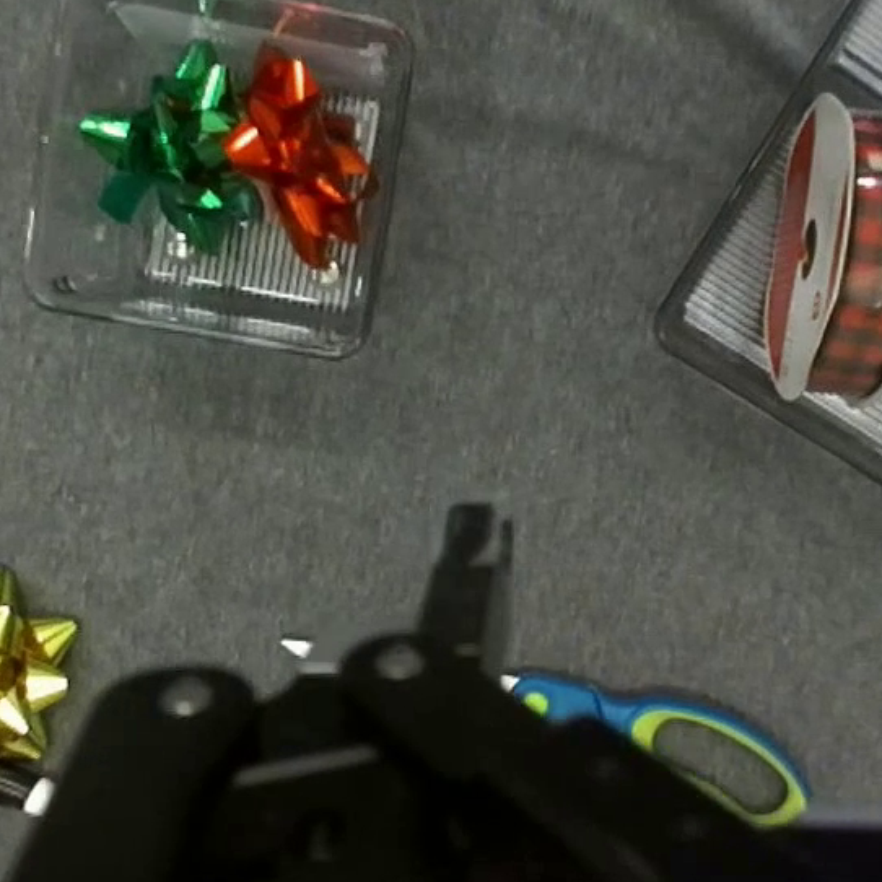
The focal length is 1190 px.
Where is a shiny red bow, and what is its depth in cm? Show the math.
Pixel: (288, 148)
Edges: (249, 84), (357, 235)
Size in pixels = √((357 - 249)² + (235 - 84)²) = 186 px
Actual size ≈ 5.8 cm
Depth = focal length × actual size / size in pixels = 1190 × 5.8 / 186 = 37.1 cm
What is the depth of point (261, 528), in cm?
43.5
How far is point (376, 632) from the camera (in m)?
0.44
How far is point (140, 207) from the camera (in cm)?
41.3
